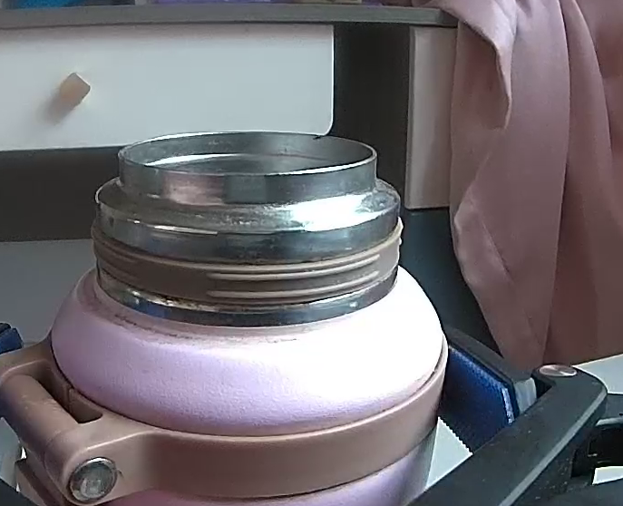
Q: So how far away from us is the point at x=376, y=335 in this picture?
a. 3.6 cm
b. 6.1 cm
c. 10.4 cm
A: c
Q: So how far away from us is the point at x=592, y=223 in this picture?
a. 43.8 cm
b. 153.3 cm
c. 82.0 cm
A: c
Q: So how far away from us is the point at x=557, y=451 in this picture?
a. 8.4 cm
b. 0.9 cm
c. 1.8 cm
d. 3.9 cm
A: a
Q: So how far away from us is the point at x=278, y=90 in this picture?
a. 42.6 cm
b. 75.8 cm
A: b
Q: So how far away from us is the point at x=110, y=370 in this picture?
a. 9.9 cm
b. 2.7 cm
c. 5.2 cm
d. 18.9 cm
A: a
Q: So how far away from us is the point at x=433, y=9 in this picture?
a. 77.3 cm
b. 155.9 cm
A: a
